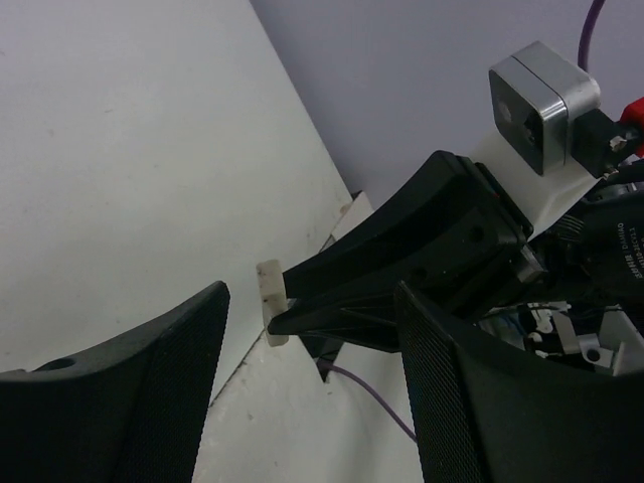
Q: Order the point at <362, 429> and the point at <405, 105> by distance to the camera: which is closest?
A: the point at <362, 429>
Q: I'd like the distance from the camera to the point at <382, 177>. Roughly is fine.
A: 30 inches
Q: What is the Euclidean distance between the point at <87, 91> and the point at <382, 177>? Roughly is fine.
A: 21 inches
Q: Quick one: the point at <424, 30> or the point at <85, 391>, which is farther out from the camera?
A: the point at <424, 30>
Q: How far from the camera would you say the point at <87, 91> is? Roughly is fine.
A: 14 inches
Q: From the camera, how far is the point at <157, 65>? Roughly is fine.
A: 17 inches
